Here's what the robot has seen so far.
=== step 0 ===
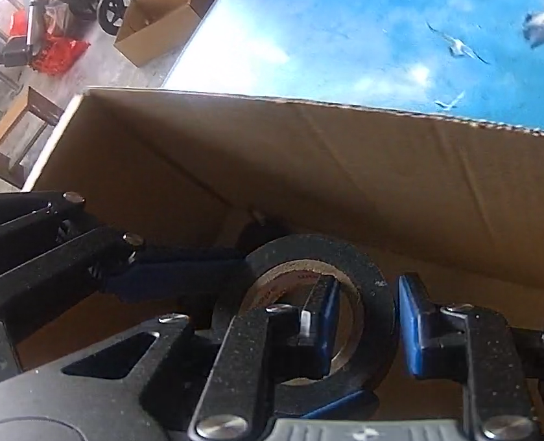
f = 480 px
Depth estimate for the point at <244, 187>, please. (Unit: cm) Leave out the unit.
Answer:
23.7
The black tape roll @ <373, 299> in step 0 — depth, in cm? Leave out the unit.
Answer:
14.0
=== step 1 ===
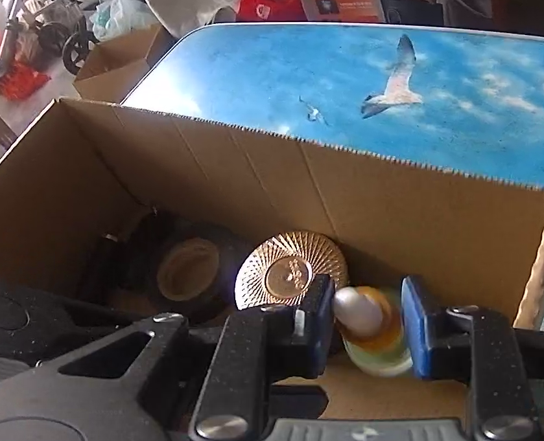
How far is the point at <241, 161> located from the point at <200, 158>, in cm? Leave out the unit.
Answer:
3.4
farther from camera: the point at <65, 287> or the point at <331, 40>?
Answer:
point at <331, 40>
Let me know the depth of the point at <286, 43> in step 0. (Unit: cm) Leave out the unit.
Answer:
33.2
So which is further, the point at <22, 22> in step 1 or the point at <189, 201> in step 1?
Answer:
point at <22, 22> in step 1
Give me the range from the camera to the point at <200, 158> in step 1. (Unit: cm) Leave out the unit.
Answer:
25.9
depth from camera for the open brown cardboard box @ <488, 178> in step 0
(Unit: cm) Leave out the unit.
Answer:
11.5
